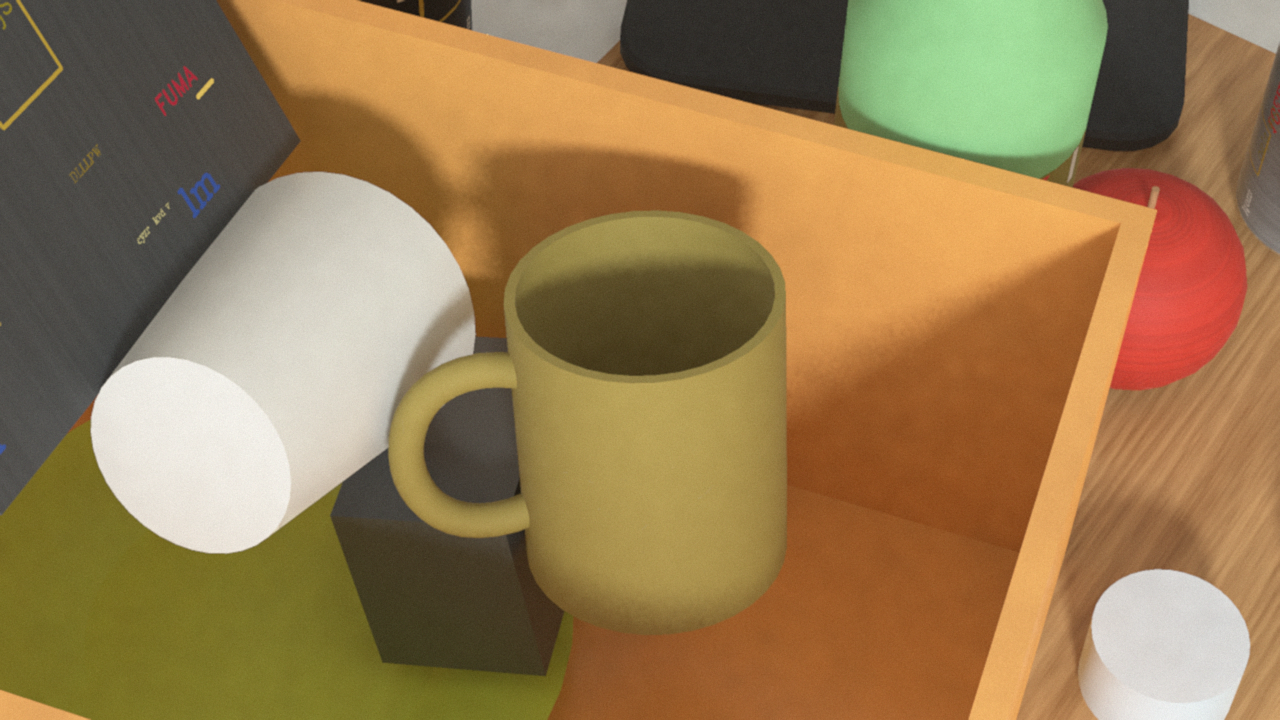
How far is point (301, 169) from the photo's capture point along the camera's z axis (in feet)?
2.683

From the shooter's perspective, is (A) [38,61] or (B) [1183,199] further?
(B) [1183,199]

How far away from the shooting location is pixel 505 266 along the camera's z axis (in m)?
0.820

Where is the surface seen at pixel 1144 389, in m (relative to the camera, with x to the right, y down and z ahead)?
(0.175, 0.010, 0.872)

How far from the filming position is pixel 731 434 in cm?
67.8

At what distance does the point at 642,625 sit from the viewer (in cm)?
71.4

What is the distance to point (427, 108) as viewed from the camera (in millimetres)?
774

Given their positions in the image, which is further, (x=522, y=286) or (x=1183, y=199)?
(x=1183, y=199)

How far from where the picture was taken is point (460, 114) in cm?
77.1

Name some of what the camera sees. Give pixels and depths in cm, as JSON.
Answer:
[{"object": "cup", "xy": [279, 361], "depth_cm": 66.3}]

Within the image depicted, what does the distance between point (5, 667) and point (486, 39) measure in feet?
0.819

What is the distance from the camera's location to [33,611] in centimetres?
80.8

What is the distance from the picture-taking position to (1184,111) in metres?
0.977

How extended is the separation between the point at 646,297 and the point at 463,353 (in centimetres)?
5.6

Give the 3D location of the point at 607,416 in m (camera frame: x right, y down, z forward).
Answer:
(-0.009, 0.015, 0.667)

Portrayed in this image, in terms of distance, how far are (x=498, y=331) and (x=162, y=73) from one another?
17.6cm

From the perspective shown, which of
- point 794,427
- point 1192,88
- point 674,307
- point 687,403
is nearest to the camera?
point 687,403

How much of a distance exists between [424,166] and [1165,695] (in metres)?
0.284
